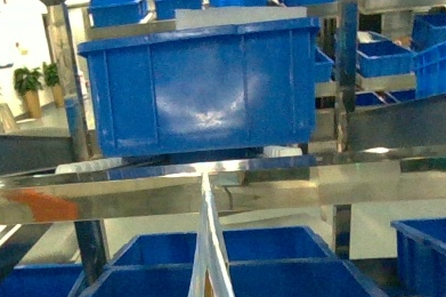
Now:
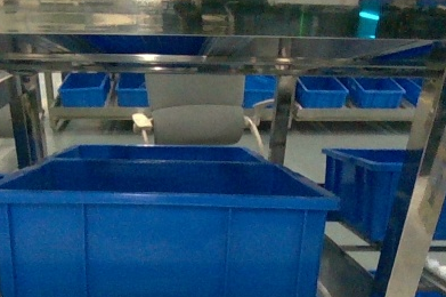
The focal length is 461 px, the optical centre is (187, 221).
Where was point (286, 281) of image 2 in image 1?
out of view
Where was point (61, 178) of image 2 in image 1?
[122, 288]
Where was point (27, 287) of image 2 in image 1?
out of view
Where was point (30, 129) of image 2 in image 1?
[91, 229]
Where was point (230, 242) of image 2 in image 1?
out of view
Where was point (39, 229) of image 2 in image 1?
out of view
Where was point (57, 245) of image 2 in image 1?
out of view
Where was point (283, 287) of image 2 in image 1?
out of view
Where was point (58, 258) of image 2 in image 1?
out of view
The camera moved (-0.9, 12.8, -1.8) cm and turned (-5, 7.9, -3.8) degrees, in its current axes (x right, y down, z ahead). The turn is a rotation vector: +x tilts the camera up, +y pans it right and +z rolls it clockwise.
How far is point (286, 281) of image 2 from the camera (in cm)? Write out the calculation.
In image 1: out of view, so can't triangulate
Estimated depth: about 62.6 cm
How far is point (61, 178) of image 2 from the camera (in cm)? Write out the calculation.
In image 1: (122, 288)
Lens distortion: small
Corrected for the turn = (122, 288) rotated by (5, -7.9, 3.8) degrees = (53, 242)
Parallax in y = 242 - 178 = 64 px
Pixels from centre = 242 - 221 = 21 px
Depth = (focal length * move down - pixels from centre * move ahead) / parallax = (461 * 12.8 - 21 * (-1.8)) / 64 = (5900.8 - (-37.8)) / 64 = 5938.6 / 64 = 92.8 cm
